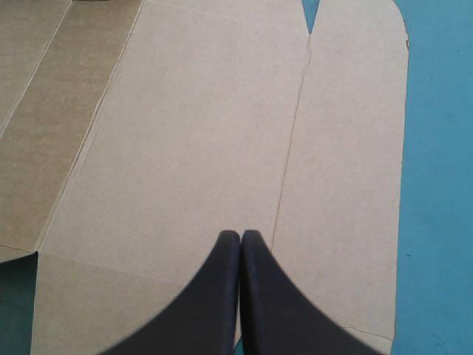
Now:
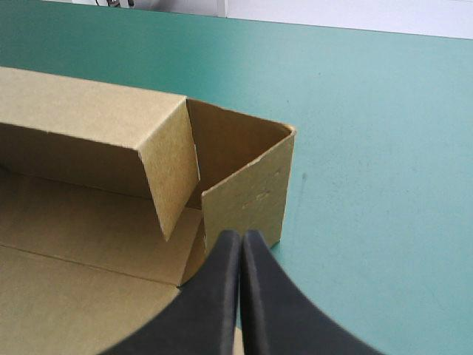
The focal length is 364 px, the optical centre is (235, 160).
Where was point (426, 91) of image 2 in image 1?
out of view
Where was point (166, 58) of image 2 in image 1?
out of view
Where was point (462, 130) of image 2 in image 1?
out of view
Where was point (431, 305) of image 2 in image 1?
out of view
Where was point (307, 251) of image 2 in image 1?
[327, 126]
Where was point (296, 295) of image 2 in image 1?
on the gripper
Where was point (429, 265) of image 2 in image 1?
out of view
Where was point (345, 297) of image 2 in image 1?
[374, 177]
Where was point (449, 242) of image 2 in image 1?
out of view
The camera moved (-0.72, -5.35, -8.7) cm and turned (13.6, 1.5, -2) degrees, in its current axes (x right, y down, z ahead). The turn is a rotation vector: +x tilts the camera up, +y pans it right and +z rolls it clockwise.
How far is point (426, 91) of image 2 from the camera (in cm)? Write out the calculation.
Match in image 1: out of view, so can't triangulate
Depth by eye: about 59.1 cm
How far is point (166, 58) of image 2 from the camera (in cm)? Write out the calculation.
Match in image 1: out of view, so can't triangulate
Depth by eye: about 65.3 cm
